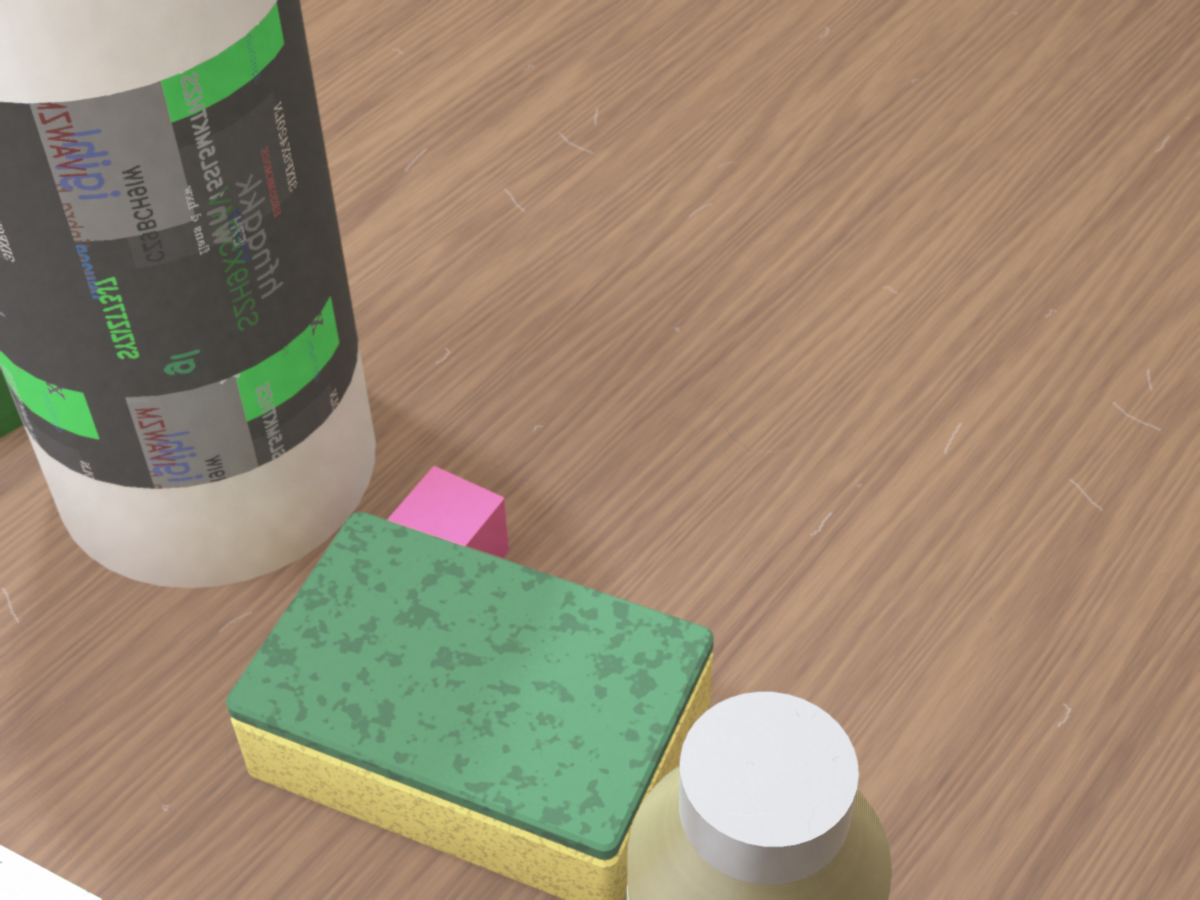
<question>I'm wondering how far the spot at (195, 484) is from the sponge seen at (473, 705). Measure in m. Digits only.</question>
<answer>0.092</answer>
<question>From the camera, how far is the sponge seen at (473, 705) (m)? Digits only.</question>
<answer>0.383</answer>
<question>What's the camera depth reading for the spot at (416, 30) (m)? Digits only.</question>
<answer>0.610</answer>
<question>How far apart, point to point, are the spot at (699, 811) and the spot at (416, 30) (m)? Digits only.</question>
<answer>0.396</answer>
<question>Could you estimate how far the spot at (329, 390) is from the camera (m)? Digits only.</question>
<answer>0.427</answer>
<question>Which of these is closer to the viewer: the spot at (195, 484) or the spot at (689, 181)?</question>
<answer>spot at (195, 484)</answer>
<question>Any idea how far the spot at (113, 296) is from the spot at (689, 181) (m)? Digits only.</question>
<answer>0.233</answer>
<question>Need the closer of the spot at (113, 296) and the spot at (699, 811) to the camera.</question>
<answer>spot at (699, 811)</answer>
